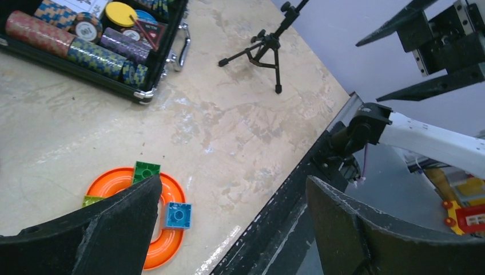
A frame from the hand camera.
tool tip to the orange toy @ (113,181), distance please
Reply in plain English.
The separation between the fingertips and the orange toy @ (113,181) measures 24.1 cm.

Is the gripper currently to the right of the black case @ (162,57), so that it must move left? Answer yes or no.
Yes

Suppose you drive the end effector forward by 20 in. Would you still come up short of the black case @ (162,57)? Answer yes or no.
No

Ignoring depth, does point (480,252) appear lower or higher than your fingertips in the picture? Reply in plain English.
In the picture, point (480,252) appears lower than the fingertips.

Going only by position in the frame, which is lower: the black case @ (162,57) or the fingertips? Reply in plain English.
In the frame, the fingertips appear lower than the black case @ (162,57).

